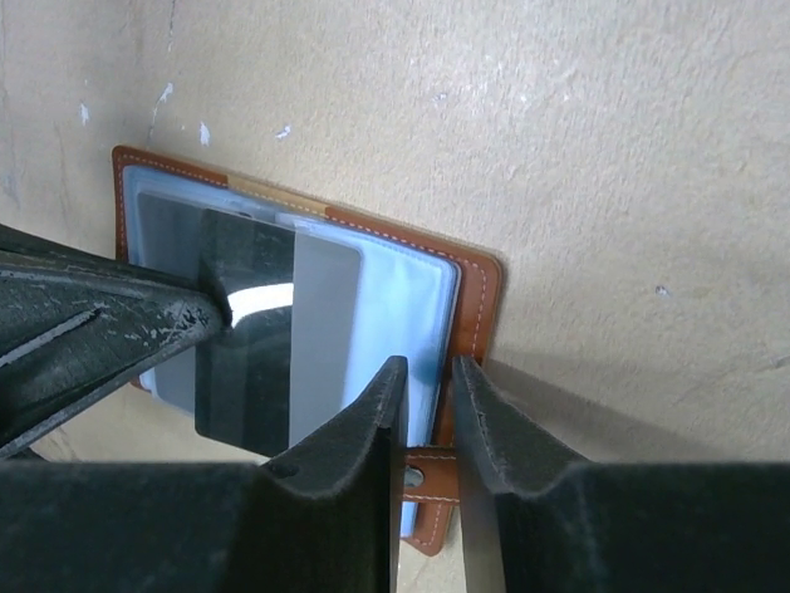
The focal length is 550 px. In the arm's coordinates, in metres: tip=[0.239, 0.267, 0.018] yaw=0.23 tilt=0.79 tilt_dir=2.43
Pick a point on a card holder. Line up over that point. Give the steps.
Card holder: at (479, 266)
Spot straight below the gripper: (436, 362)
Gap right in the image: about 0.011 m
Gap up in the image: about 0.027 m
Image right, in the arm's axes = (cos(yaw), sin(yaw)) = (cos(0.23), sin(0.23)) = (0.974, 0.228)
Image up, in the arm's axes = (-sin(yaw), cos(yaw)) = (-0.228, 0.974)
Move = gap right * image right + gap up * image up = 0.011 * (0.974, 0.228) + 0.027 * (-0.228, 0.974) = (0.005, 0.029) m
Target = tip + move = (0.239, 0.267) + (0.005, 0.029) = (0.244, 0.296) m
Length of the move = sqrt(0.005^2 + 0.029^2) = 0.029 m
Lined up before the move (within 0.02 m)? 0.029 >= 0.02, so no
